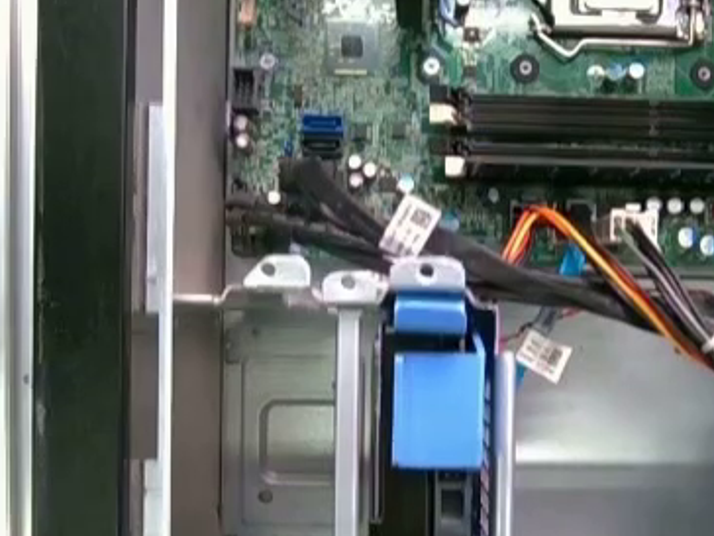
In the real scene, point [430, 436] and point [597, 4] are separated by 22.0 cm, point to point.
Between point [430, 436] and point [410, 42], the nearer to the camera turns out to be point [430, 436].
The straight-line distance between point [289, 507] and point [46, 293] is 19.3 cm.
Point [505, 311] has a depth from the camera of 28.1 cm.
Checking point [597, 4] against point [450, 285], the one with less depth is point [450, 285].
